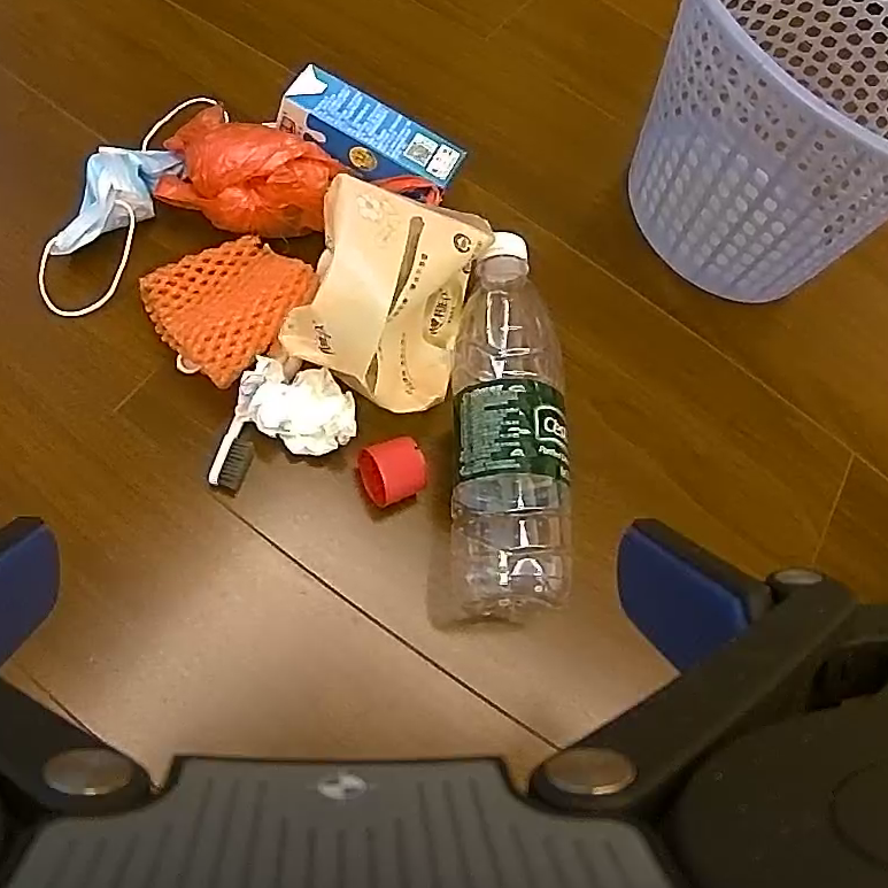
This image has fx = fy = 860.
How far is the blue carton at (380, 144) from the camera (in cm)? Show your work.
True size ≈ 12.7 cm
Endpoints: (285, 89), (449, 184)
Size in the image = √((449 - 285)² + (184 - 89)²) = 190 px
Depth = focal length × true size / size in the image = 860 × 12.7 / 190 = 57.5 cm
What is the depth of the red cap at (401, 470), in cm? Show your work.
True size ≈ 4.0 cm
Endpoints: (359, 485), (426, 462)
Size in the image = √((426 - 359)² + (485 - 462)²) = 71 px
Depth = focal length × true size / size in the image = 860 × 4.0 / 71 = 48.5 cm
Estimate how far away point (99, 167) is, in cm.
54.5
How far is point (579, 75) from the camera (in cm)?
70.5
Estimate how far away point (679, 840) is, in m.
0.051
